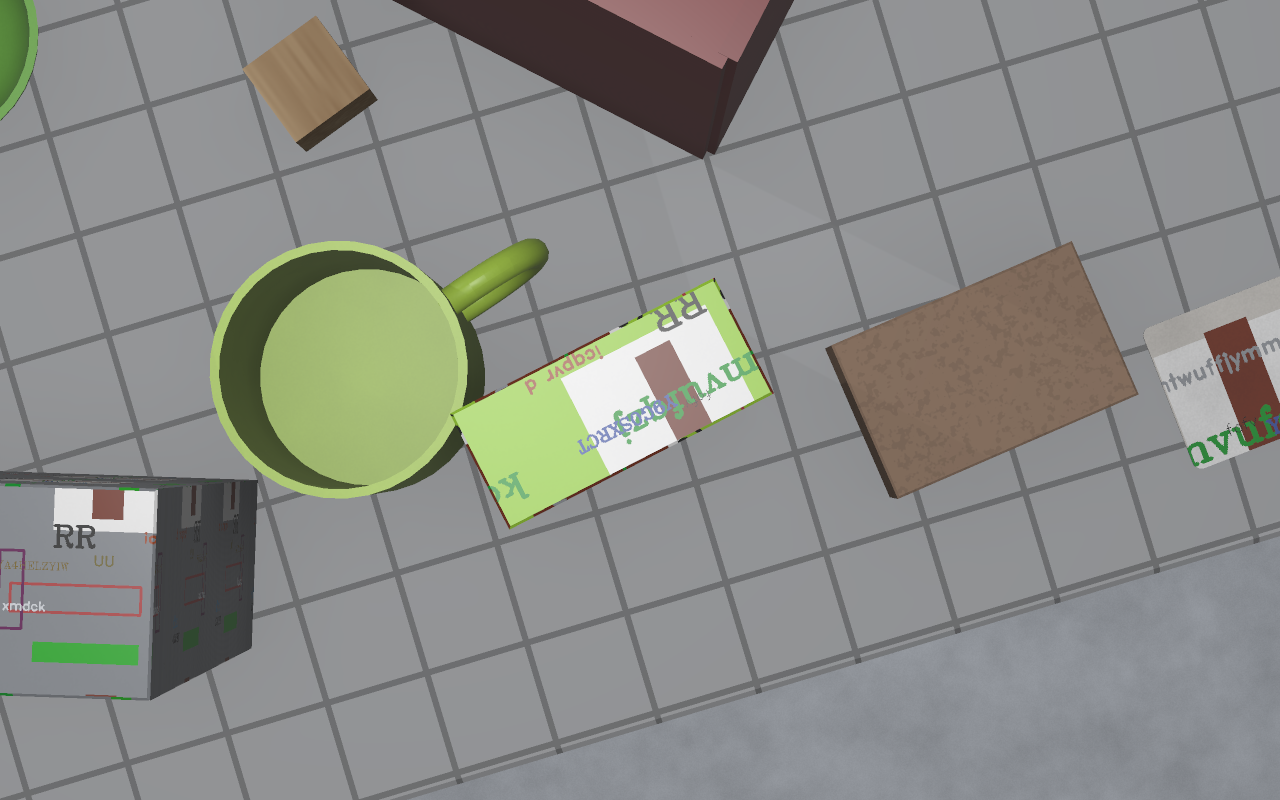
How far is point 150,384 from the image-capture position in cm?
100.9

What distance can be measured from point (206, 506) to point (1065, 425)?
0.297 metres

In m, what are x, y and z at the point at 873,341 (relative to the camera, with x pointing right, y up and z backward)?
(0.081, 0.020, -0.975)

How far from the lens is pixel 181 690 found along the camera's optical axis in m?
1.007

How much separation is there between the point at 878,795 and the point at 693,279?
3.091 feet

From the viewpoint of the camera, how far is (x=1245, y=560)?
189.2cm

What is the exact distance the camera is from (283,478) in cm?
90.6

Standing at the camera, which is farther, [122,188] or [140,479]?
[122,188]

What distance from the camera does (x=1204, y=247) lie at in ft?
3.313

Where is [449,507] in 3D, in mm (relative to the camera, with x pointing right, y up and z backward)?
(-68, -38, -1008)

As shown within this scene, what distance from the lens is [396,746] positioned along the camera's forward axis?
1.007 metres

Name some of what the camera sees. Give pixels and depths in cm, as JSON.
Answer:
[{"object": "mug", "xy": [355, 364], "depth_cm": 100.5}, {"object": "box", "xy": [611, 403], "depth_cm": 81.6}]

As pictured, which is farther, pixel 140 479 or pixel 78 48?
pixel 78 48

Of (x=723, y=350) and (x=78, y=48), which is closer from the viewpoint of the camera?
(x=723, y=350)

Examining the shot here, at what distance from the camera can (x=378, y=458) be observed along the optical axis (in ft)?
3.296

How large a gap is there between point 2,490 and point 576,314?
0.883 feet

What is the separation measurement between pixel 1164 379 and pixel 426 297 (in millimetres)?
265

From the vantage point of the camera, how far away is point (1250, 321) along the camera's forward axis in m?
1.009
